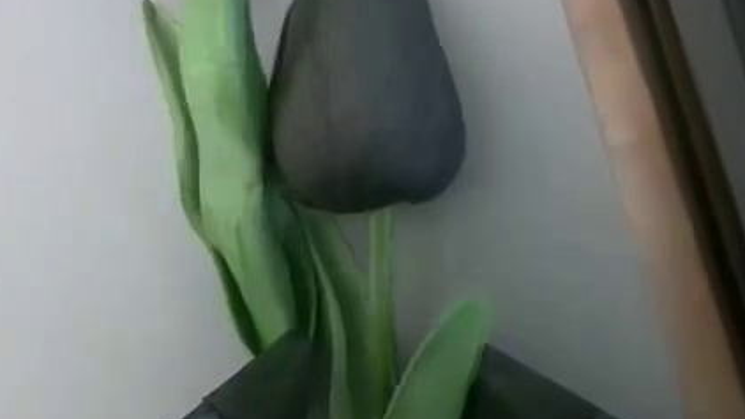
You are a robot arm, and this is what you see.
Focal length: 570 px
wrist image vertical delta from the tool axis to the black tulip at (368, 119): 45 mm up
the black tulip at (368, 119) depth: 83 mm
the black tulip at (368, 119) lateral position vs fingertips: 5 mm to the left
